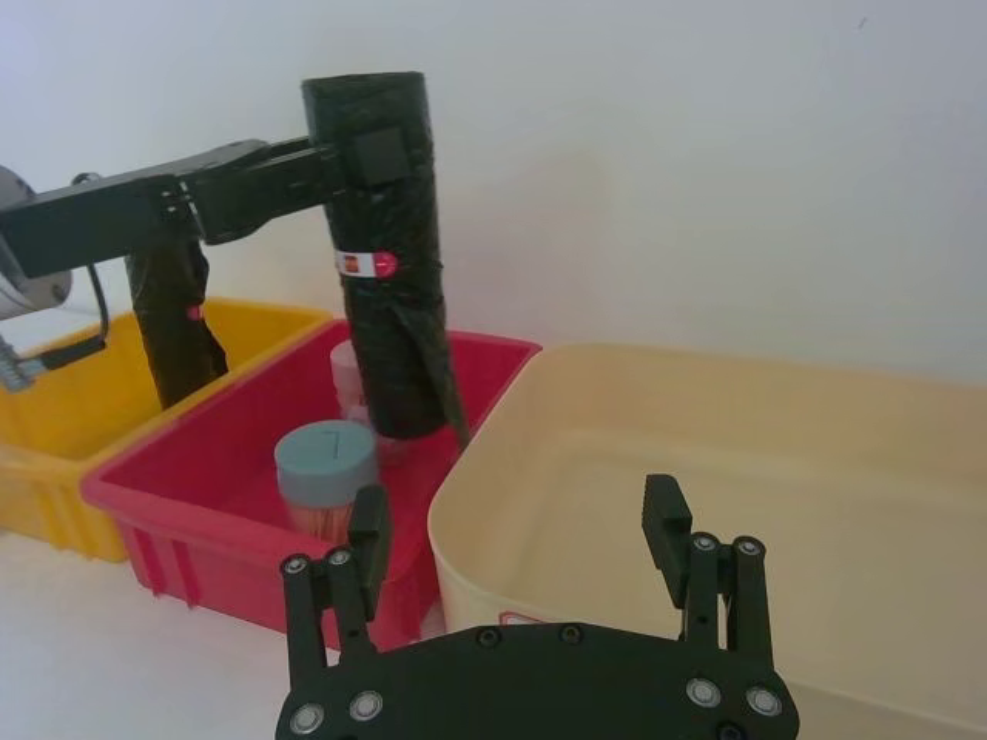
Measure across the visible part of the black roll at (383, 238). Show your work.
Physical size ≈ 16.0 cm
Edge pixels: (362, 75), (409, 439)
Size in the image = √((409 - 362)² + (439 - 75)²) = 367 px
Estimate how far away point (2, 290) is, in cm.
23.3
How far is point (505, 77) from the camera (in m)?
0.438
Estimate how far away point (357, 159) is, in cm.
22.9
